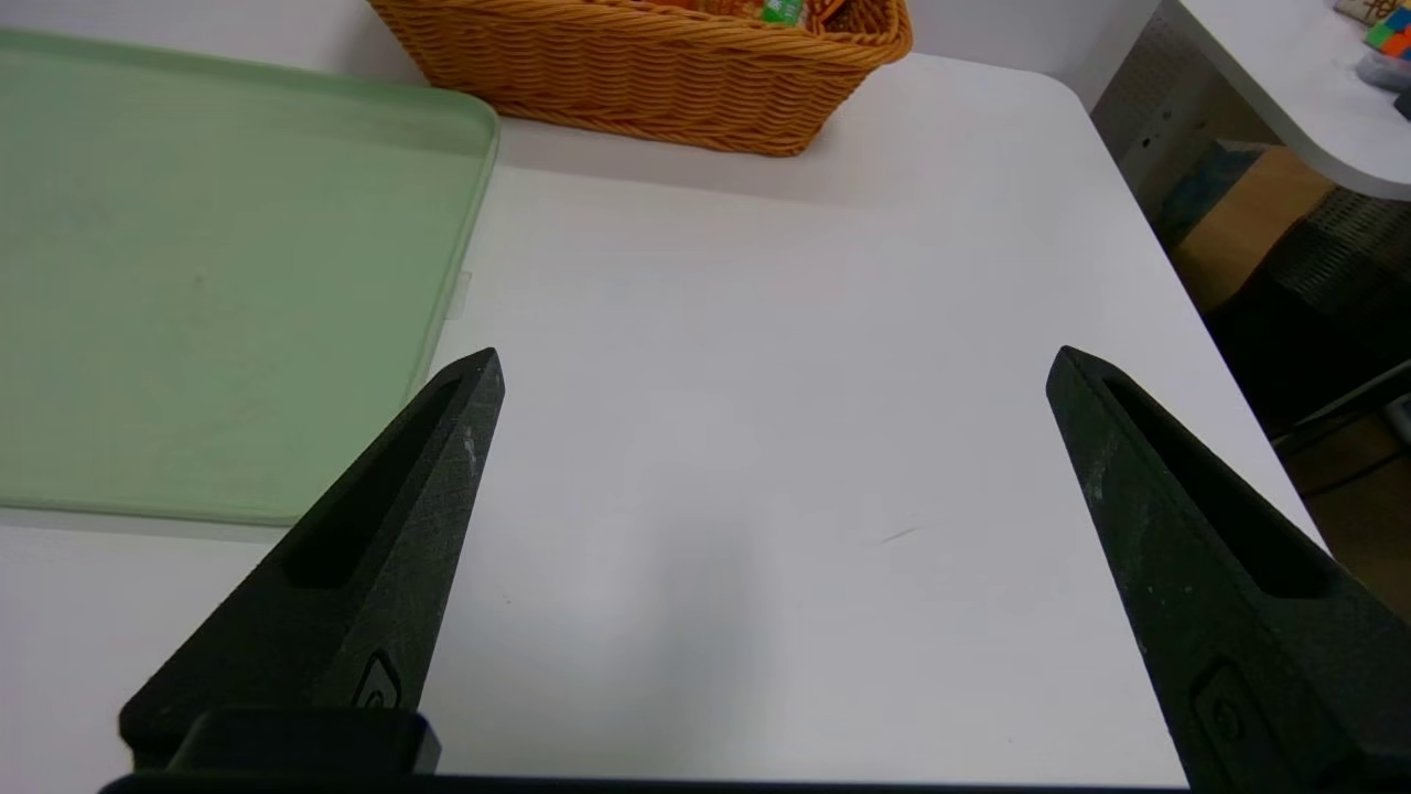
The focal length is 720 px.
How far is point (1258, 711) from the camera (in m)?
0.069
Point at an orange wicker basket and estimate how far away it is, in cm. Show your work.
Location: (664, 73)
Edges: (427, 77), (864, 77)
Span in the image = 864 - 427 = 437 px
Real span ≈ 23.9 cm
Distance = focal length · real span / span in the image = 720 · 23.9 / 437 = 39.4 cm
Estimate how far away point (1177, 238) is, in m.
1.626
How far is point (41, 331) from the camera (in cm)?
28.1
